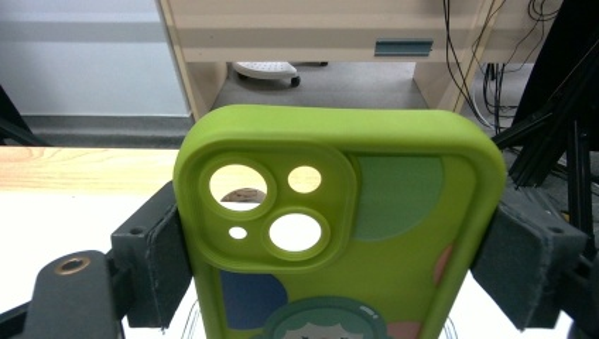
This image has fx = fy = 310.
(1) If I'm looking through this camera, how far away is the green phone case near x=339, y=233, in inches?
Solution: Estimated at 2.6 inches.
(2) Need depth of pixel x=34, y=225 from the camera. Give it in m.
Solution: 0.248 meters, roughly.
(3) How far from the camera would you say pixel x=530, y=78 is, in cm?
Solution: 97.0 centimeters from the camera.
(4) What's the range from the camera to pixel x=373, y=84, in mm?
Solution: Pixel x=373, y=84 sits about 1827 millimeters away.
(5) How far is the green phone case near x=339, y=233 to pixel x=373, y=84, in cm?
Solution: About 188.8 centimeters, straight-line.
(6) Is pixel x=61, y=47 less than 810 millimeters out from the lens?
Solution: no
